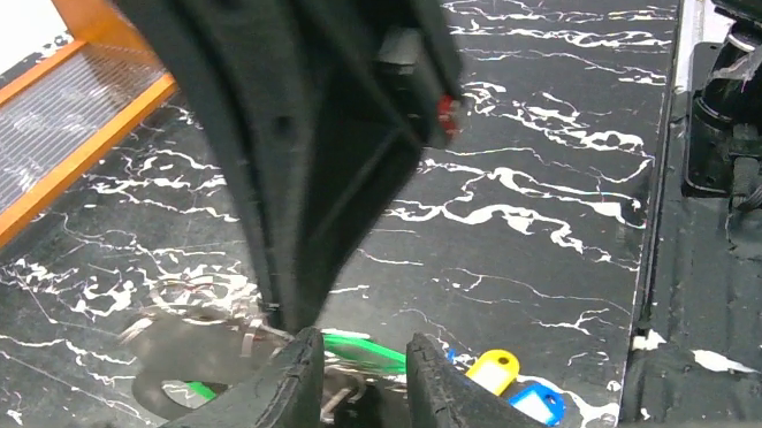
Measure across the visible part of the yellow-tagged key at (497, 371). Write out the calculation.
True size ~ 2.1 cm
Opposite edges: (481, 357), (510, 383)
Size in the image = sqrt((510 - 481)**2 + (383 - 357)**2) = 39 px
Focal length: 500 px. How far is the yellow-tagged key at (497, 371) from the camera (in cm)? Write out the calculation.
Depth = focal length * true size / size in the image = 500 * 2.1 / 39 = 26.9 cm
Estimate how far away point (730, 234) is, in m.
0.319
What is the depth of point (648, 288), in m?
0.301
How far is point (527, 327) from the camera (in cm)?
29.1
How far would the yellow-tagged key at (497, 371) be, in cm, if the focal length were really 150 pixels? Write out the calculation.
Depth = focal length * true size / size in the image = 150 * 2.1 / 39 = 8.1 cm
